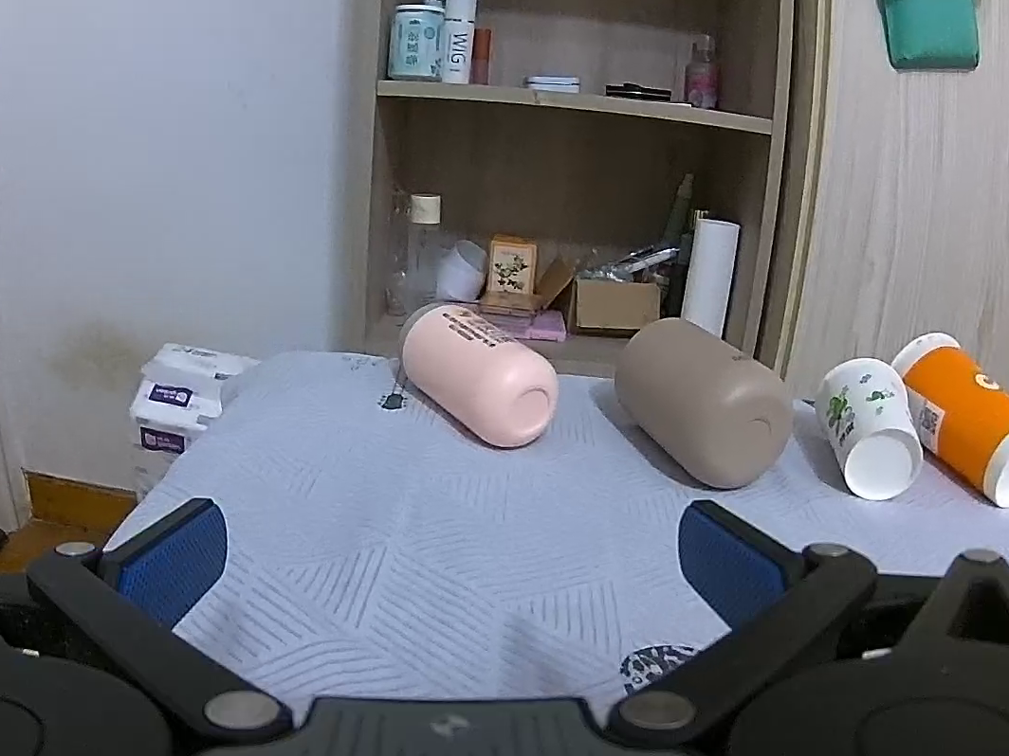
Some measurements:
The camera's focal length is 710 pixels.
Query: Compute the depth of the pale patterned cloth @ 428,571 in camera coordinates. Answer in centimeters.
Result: about 29.2 centimeters
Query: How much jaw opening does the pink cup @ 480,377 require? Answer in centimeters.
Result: about 6.0 centimeters
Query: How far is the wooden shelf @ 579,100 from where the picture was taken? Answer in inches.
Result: about 29.5 inches
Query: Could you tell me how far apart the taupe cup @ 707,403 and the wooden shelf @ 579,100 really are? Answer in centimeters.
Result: about 49.1 centimeters
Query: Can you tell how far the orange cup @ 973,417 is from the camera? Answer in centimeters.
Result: about 37.7 centimeters
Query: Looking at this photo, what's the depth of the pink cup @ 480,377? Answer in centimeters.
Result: about 40.3 centimeters
